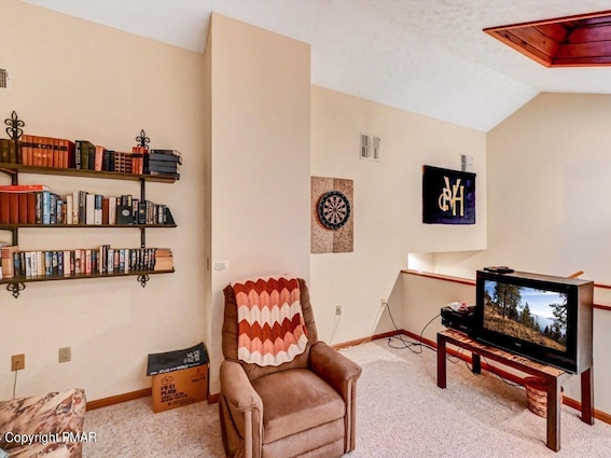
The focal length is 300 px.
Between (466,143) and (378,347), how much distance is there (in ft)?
11.2

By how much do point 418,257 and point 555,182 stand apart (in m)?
2.17

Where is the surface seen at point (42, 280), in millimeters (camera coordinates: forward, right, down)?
(2126, -1881, 369)

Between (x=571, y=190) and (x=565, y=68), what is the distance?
67.3 inches

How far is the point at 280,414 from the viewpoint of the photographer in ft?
5.51

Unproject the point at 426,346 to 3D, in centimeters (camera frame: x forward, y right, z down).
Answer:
(364, 148, 144)

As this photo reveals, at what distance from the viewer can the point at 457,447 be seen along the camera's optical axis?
200 centimetres

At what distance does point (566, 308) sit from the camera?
2091mm

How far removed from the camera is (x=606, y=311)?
224 centimetres

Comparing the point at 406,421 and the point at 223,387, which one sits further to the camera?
the point at 406,421

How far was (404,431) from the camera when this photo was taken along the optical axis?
84.9 inches

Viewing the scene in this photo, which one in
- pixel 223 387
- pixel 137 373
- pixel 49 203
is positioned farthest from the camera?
pixel 137 373

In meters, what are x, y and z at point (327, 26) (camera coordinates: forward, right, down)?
(2.67, 0.19, -1.82)

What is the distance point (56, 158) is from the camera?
215 cm

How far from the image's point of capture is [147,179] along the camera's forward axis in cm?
251

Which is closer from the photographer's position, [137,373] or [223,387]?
[223,387]

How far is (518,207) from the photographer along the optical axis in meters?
4.57

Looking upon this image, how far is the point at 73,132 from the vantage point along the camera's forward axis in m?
2.35

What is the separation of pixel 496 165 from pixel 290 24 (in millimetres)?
4002

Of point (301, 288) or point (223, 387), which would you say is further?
point (301, 288)

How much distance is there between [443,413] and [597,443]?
3.14 feet

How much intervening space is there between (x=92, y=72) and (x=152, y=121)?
1.75 feet

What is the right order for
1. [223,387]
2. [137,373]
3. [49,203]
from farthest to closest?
[137,373] > [49,203] > [223,387]
